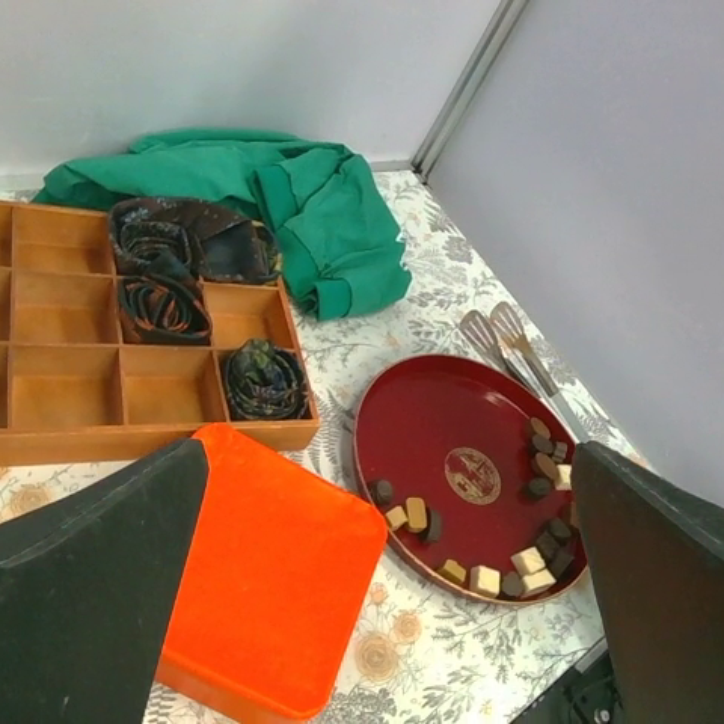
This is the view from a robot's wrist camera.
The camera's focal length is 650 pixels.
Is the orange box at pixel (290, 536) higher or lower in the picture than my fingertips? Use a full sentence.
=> In the picture, the orange box at pixel (290, 536) appears lower than the fingertips.
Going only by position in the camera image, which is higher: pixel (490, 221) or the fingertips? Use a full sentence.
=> In the camera image, pixel (490, 221) appears higher than the fingertips.
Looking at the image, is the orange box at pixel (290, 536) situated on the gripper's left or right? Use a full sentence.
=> To grasp the orange box, the jaws have to slide left.
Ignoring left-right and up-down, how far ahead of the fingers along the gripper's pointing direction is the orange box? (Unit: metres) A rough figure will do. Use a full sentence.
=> The forward distance from the fingertips along the approach axis to the orange box is 0.15 m.
